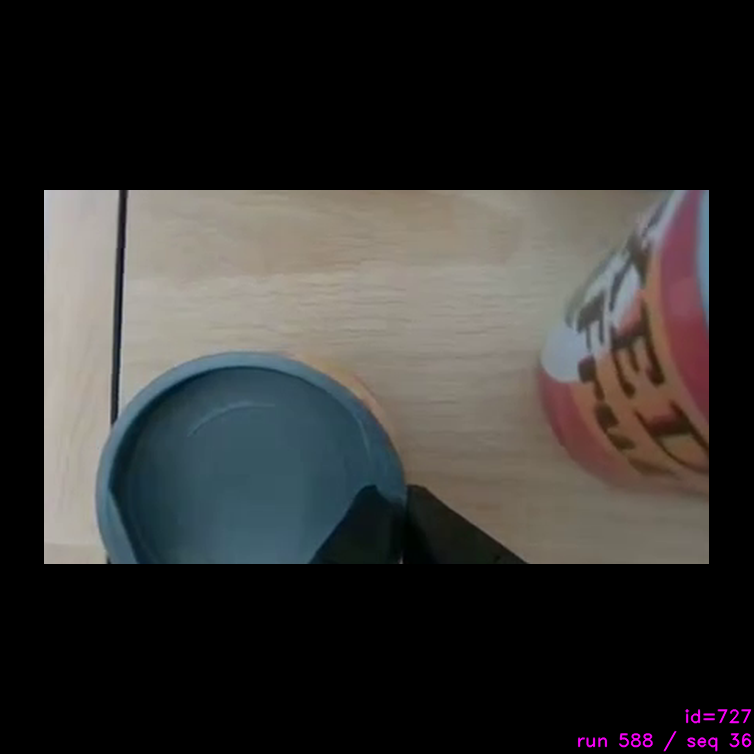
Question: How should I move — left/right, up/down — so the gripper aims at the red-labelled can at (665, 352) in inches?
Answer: right by 1.2 and up by 1.7

